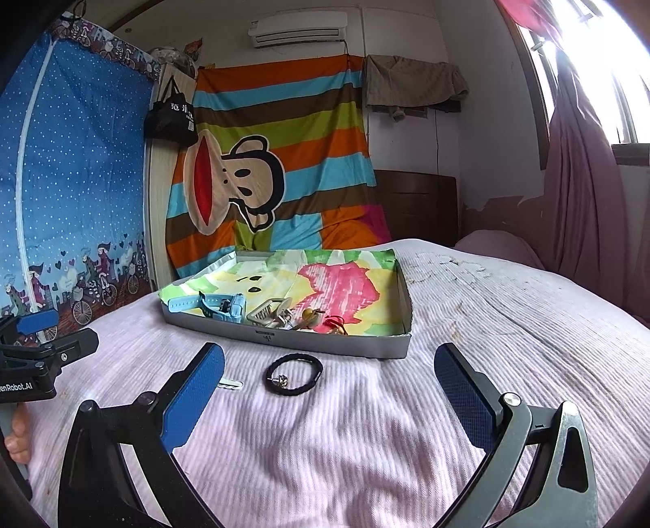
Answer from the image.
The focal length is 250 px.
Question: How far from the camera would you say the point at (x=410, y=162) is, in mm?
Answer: It's roughly 1587 millimeters from the lens.

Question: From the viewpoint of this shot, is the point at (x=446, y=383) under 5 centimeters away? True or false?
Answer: false

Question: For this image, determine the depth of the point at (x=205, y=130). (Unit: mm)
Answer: Roughly 1283 millimeters.

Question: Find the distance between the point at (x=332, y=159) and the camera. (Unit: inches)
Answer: 57.0 inches from the camera.

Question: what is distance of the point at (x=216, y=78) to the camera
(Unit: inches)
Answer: Around 50.6 inches.

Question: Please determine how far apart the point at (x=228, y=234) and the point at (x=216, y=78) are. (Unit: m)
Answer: Just about 1.260 meters.

